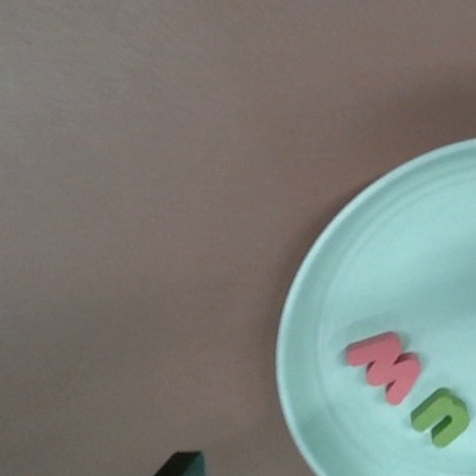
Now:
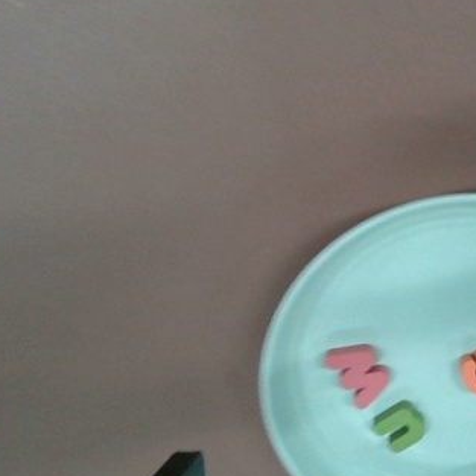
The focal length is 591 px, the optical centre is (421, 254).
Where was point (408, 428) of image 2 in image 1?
[450, 418]
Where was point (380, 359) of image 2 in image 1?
[409, 346]
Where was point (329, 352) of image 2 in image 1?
[350, 346]
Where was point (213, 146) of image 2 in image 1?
[183, 135]
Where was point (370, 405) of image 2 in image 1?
[405, 399]
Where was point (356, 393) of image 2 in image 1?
[387, 388]
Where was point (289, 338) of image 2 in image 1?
[303, 337]
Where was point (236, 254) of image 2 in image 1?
[229, 254]
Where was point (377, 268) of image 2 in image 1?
[389, 244]
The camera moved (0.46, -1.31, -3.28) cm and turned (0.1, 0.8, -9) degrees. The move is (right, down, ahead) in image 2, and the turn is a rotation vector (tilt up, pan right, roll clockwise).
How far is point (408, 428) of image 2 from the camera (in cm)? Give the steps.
Match in image 1: (450, 418)
Lens distortion: small
Without the rotation = (450, 418) rotated by (-0.1, -0.8, 9) degrees = (416, 421)
Shift in x = 416 - 408 = 8 px, too small to triangulate
Depth by eye ≈ 31.1 cm
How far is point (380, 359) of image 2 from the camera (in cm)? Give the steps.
Match in image 1: (409, 346)
Lens distortion: small
Without the rotation = (409, 346) rotated by (-0.1, -0.8, 9) degrees = (386, 343)
Shift in y = 343 - 359 = -16 px
Pixels from centre = 343 - 254 = 89 px
Depth = (focal length · move down - pixels from centre · move ahead) / shift = (591 · (-1.31) - 89 · (-3.28)) / (-16) = (-774.21 - (-291.92)) / (-16) = -482.29 / (-16) = 30.1 cm
